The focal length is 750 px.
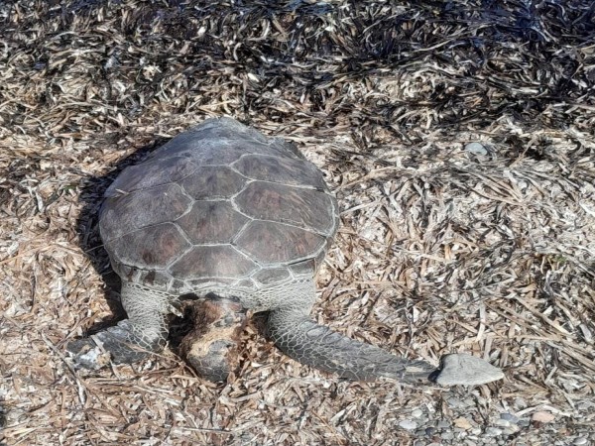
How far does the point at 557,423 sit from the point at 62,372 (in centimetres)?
216

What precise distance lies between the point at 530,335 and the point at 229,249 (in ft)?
4.75

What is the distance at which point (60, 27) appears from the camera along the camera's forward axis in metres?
5.62

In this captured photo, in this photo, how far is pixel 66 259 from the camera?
397cm

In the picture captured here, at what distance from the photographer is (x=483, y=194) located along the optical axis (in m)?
4.15

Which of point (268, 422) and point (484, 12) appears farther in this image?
point (484, 12)

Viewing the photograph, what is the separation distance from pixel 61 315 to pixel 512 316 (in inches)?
86.5

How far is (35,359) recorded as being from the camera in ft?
11.4

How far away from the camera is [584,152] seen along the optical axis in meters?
4.48

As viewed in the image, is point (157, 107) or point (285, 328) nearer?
point (285, 328)

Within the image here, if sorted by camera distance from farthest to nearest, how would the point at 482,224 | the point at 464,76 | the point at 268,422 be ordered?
the point at 464,76
the point at 482,224
the point at 268,422

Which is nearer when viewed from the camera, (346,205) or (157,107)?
(346,205)

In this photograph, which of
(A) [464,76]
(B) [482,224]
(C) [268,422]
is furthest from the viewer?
(A) [464,76]

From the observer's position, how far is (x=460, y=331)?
3546 mm

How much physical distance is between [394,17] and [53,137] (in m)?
2.49

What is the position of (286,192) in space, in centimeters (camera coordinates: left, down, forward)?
(6, -15, 375)

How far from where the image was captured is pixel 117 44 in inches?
213

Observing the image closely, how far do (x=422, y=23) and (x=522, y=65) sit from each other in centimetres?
76

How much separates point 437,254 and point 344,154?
3.12 ft

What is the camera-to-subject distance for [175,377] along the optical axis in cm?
340

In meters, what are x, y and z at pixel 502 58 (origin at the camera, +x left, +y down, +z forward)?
(-1.39, -1.11, 5.10)

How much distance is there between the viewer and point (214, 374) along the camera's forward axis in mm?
3322

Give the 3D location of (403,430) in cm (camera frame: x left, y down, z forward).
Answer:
(-44, 86, 311)
